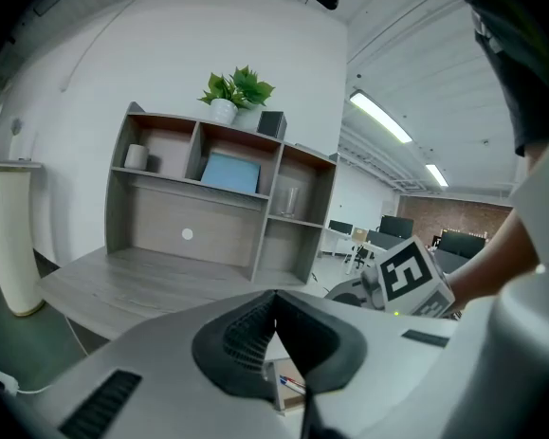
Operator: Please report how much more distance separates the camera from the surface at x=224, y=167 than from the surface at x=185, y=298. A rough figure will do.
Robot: 0.2 m
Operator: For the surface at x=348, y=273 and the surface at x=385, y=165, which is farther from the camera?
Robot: the surface at x=385, y=165
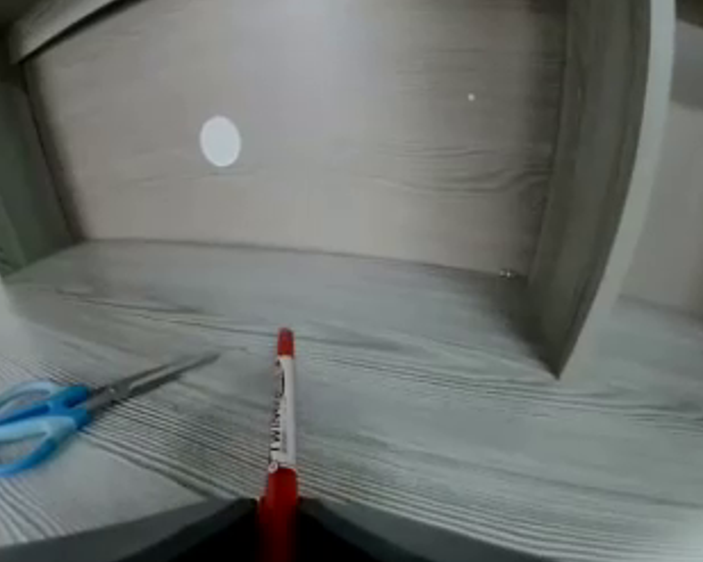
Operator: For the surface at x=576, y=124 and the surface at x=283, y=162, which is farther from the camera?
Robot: the surface at x=283, y=162
